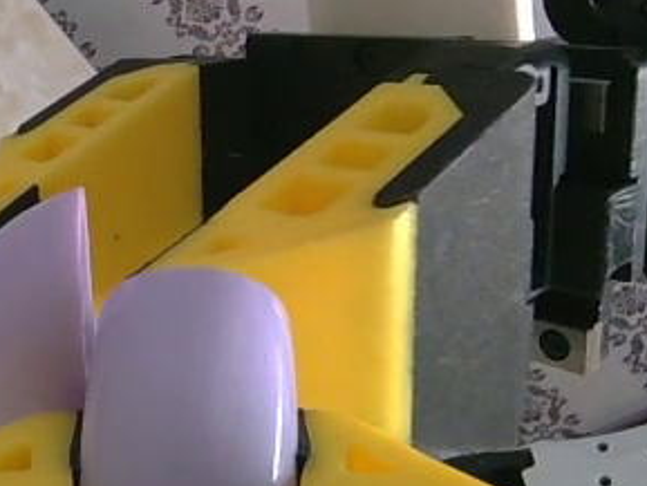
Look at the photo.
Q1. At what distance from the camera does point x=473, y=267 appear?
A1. 13.2 centimetres

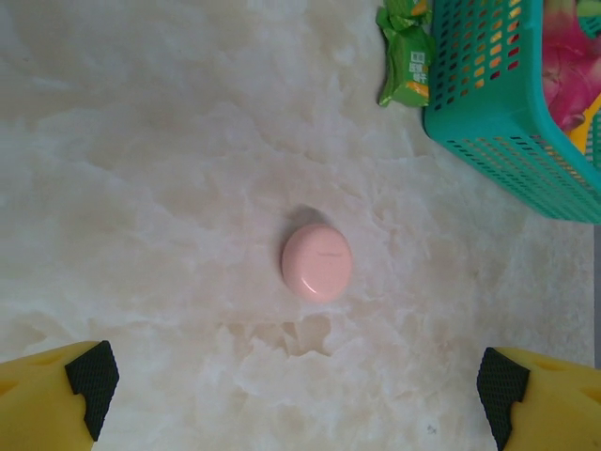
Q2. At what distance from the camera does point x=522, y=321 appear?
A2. 42.8 centimetres

